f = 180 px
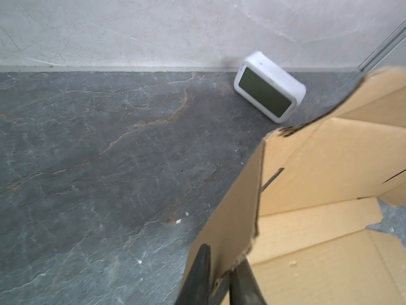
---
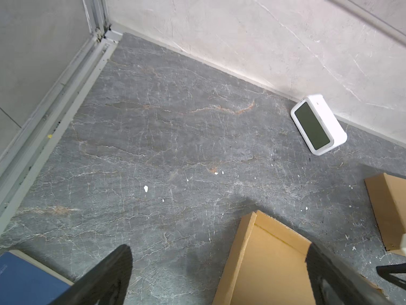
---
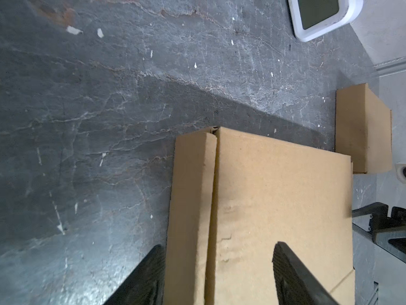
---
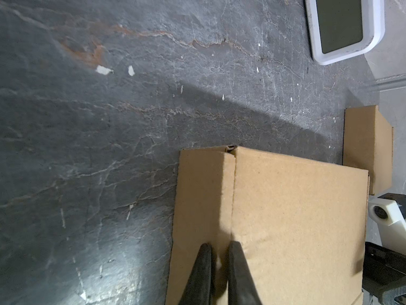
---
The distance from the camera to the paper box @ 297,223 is 134 mm.
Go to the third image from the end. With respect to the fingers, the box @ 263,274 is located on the right.
